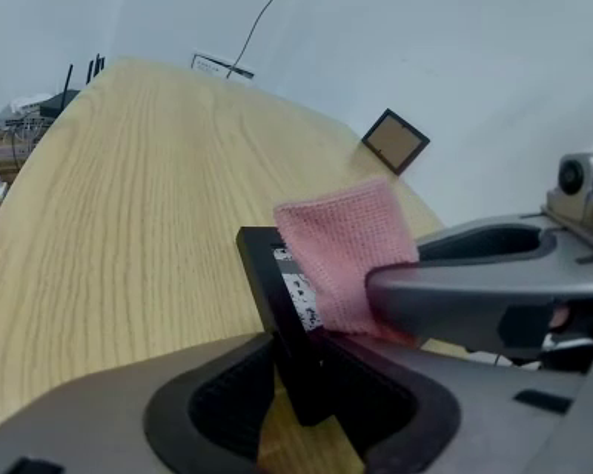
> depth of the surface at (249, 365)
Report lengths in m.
0.082 m
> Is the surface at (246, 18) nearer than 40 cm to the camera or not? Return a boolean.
False
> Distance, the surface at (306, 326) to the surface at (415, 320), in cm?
5.7 cm
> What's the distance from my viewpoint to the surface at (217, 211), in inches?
6.2 in
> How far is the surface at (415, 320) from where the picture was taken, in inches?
3.3 in
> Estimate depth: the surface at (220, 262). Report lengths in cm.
13.2 cm
